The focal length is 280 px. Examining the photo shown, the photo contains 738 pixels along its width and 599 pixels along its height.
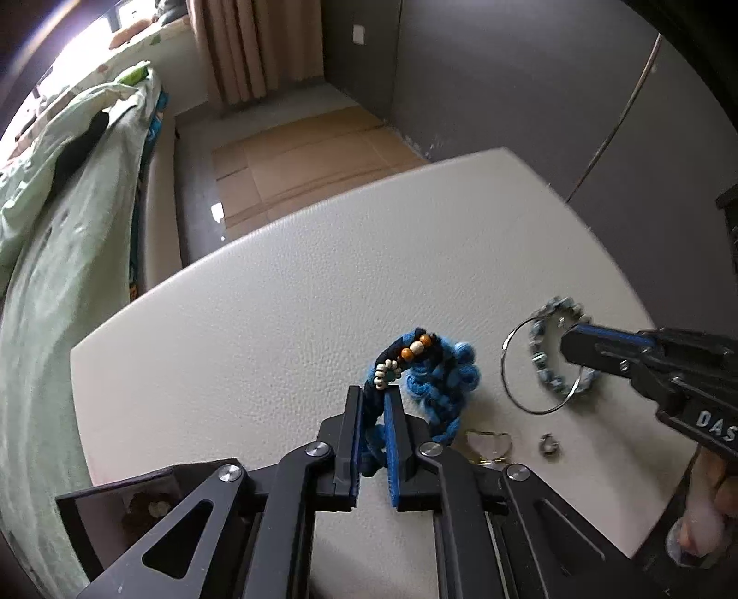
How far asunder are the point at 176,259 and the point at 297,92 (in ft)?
3.848

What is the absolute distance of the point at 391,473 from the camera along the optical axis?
7.6cm

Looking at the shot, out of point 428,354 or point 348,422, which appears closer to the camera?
point 348,422

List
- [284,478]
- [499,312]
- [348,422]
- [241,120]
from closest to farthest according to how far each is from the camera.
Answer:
[284,478], [348,422], [499,312], [241,120]

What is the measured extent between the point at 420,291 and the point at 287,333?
78mm

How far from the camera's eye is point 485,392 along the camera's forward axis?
0.139 m

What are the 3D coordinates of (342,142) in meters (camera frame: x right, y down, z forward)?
(-0.105, -0.642, 0.878)

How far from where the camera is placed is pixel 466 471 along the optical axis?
6.8cm

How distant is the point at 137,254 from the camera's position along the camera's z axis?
0.356 meters

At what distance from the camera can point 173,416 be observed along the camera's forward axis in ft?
0.411

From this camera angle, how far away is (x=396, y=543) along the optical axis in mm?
109

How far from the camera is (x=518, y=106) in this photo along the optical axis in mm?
436

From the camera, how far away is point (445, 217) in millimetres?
180

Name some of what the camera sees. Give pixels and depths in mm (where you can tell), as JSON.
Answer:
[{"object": "blue braided cord bracelet", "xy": [438, 378]}, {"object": "bead bracelet", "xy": [544, 364]}, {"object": "small ring", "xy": [550, 446]}, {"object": "heart-shaped pendant", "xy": [489, 445], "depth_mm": 128}, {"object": "dark open box", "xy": [139, 502]}, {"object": "cream leather-textured table", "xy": [277, 300], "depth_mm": 154}]

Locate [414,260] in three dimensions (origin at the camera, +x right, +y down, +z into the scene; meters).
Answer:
(0.026, -0.036, 0.167)

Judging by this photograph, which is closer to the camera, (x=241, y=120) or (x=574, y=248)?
(x=574, y=248)

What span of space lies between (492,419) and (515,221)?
0.142 m

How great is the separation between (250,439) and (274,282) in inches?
3.49
